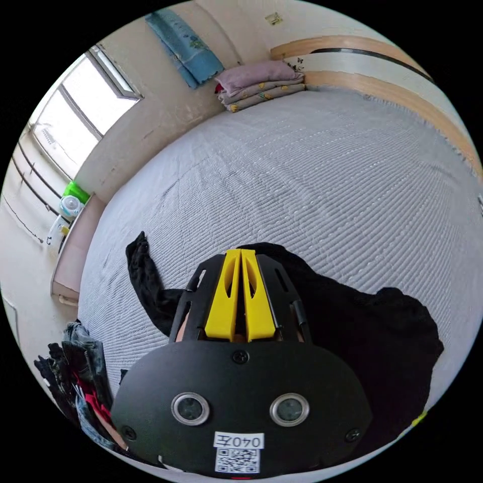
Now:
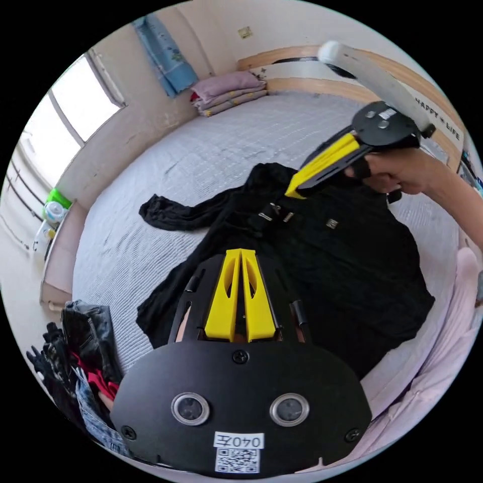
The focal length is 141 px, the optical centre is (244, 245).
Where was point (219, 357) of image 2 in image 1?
on the gripper
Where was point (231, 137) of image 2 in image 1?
[249, 150]
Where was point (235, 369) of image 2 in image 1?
on the gripper
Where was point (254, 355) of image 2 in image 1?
on the gripper
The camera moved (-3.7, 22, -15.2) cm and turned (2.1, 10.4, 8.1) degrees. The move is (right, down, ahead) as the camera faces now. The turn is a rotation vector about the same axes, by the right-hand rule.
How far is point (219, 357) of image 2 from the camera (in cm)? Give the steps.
Same point in image 1: it moves with the camera, so can't triangulate
Depth ≈ 4.5 cm
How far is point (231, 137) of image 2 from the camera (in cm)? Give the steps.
Same point in image 1: (249, 150)
Lens distortion: too large to triangulate
Depth ≈ 55.4 cm
